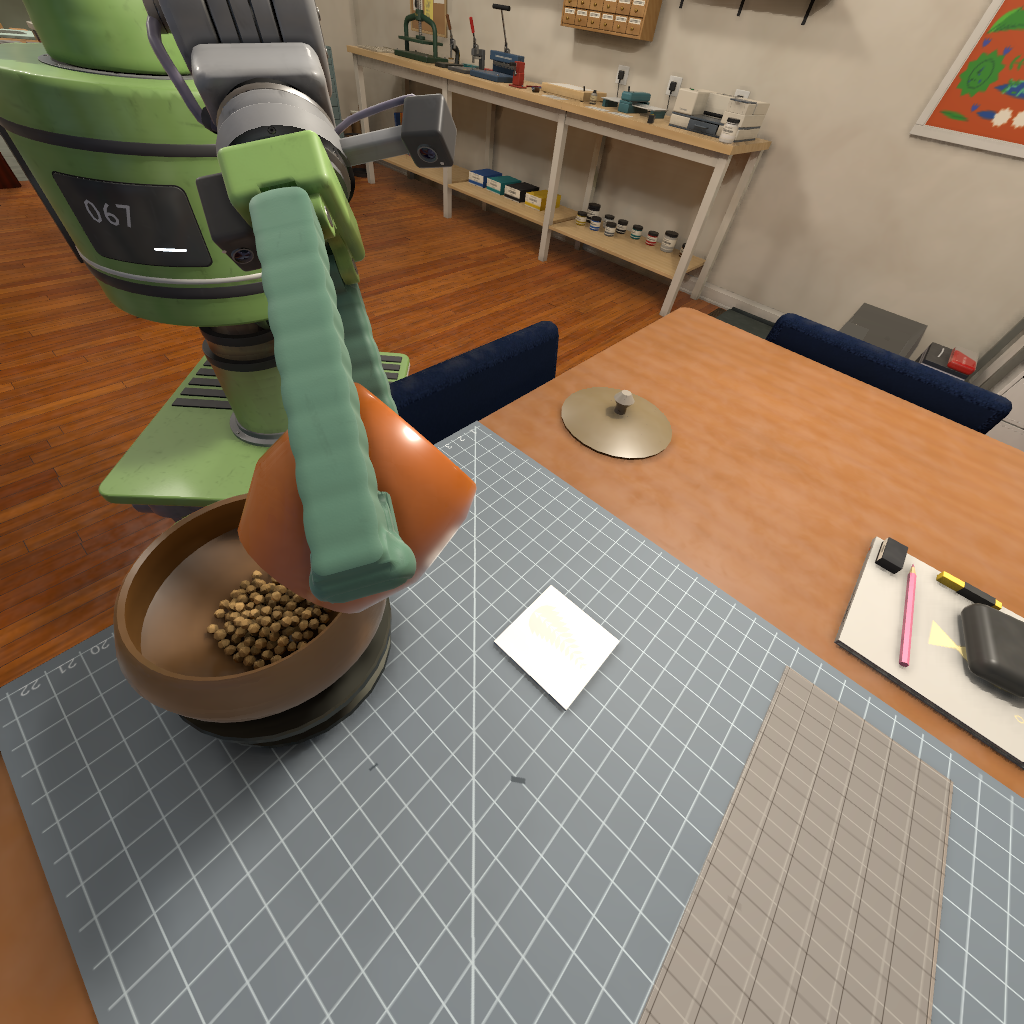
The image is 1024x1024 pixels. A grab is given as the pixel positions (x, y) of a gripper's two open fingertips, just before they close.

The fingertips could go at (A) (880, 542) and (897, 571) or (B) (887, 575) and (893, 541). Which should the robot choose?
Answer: B

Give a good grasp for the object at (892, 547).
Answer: [[870, 546], [907, 567]]

